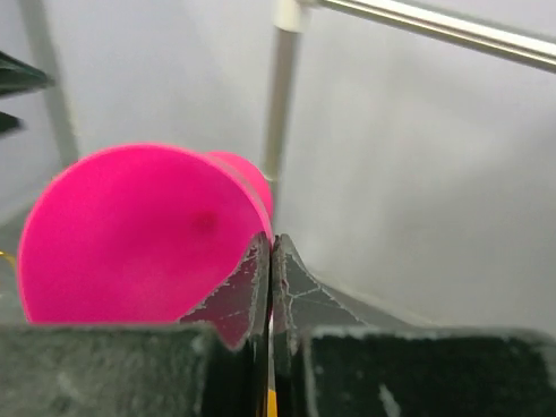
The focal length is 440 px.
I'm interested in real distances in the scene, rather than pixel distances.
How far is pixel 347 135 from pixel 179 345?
0.607 metres

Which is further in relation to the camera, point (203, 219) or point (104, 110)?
point (104, 110)

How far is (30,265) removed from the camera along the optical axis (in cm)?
14.2

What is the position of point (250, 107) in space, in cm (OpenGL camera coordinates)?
(-4.2, 15.7, -67.9)

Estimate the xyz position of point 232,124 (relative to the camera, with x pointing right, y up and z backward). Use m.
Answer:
(-0.074, 0.138, -0.717)

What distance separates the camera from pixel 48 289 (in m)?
0.147

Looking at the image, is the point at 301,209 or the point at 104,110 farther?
the point at 104,110

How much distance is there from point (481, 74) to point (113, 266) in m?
0.472

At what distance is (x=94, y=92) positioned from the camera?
34.18 inches

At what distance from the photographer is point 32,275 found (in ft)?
0.467

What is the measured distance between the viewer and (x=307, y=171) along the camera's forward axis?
0.691 m

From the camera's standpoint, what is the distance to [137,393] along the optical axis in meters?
0.032

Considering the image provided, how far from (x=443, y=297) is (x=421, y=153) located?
266 millimetres

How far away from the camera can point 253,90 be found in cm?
65.8

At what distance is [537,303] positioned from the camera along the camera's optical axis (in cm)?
64.4

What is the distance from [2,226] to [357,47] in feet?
2.457

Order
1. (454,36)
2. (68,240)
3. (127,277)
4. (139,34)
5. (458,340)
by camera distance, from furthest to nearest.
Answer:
(139,34) > (454,36) > (127,277) > (68,240) > (458,340)

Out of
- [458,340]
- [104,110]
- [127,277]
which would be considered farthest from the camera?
[104,110]

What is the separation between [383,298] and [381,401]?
78.3 cm

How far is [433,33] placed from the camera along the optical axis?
0.310m

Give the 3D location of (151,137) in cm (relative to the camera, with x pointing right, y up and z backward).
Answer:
(-24.5, 13.7, -84.9)

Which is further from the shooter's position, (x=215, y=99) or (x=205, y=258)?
(x=215, y=99)

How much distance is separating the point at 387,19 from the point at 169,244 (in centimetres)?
23.8
